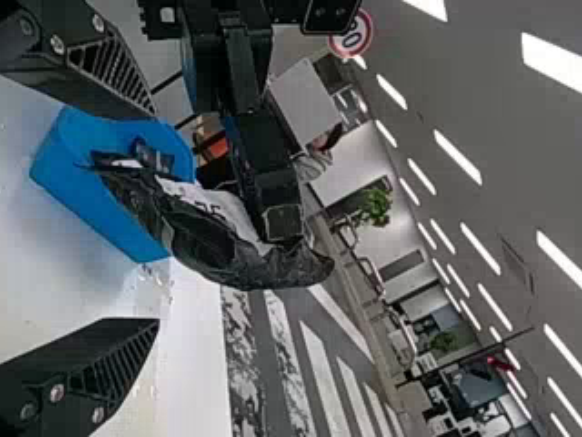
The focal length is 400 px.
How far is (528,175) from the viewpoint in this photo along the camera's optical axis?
3.972 metres

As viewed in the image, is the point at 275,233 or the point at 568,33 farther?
the point at 568,33

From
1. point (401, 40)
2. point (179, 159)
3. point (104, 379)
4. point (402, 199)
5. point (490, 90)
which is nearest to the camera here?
point (104, 379)

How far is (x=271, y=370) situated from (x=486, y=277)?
17.947 feet

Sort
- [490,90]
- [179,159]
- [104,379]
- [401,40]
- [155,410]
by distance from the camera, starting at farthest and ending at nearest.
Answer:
1. [401,40]
2. [490,90]
3. [179,159]
4. [155,410]
5. [104,379]

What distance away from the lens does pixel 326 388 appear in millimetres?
3576

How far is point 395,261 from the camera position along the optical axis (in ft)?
28.649

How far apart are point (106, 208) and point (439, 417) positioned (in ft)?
28.248

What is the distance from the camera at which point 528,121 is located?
3.489 m

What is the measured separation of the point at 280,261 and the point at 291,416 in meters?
2.724

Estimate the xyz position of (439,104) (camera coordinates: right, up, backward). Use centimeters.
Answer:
(197.6, 151.9, -521.4)

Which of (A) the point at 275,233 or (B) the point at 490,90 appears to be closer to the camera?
(A) the point at 275,233

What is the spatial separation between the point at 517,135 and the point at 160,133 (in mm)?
3982

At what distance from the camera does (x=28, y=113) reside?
0.519 meters

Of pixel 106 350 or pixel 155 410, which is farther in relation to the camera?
pixel 155 410

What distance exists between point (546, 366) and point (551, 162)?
14.970ft

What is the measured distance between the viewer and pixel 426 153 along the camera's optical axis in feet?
21.838

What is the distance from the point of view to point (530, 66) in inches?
115.30

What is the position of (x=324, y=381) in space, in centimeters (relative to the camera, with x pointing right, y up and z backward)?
(31.2, -151.4, -366.4)

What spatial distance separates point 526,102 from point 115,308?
3840mm

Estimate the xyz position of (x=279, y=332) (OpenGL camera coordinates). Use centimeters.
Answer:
(-9.6, -92.1, -320.3)

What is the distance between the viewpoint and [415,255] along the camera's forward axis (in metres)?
8.757

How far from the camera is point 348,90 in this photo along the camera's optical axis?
8117mm
